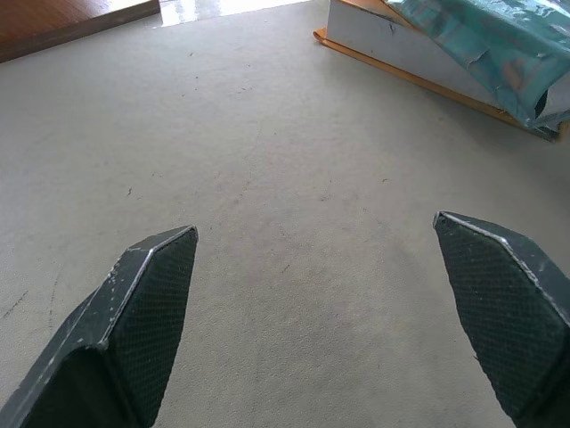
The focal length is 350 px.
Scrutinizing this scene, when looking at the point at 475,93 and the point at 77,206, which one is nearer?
the point at 77,206

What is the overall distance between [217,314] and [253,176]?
0.207ft

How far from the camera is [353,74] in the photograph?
20.9cm

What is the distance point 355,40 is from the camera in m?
0.22

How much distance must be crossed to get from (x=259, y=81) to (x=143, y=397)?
176 millimetres

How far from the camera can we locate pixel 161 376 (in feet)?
0.25

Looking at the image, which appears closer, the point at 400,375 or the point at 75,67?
the point at 400,375

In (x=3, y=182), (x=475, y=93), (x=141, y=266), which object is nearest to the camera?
(x=141, y=266)

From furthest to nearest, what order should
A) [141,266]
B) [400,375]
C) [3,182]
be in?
1. [3,182]
2. [400,375]
3. [141,266]

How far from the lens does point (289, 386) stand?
103 millimetres

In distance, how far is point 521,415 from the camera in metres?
0.06

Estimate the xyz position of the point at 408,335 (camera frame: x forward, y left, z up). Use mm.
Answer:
(113, -40, -39)

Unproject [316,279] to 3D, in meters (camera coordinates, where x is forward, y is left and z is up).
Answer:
(0.126, -0.011, -0.023)

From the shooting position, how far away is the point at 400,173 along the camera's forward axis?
161 mm

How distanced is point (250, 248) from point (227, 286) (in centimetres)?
1.8

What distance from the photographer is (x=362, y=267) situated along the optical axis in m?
0.13

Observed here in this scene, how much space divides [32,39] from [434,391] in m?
0.27

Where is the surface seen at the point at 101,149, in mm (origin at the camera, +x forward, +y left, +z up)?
(160, 85, 30)

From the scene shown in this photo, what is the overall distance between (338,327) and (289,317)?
0.65 inches

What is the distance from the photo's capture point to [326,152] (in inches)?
6.52

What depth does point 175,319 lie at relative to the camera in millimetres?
83

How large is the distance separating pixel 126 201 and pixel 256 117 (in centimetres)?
7.8

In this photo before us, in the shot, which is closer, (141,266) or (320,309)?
(141,266)
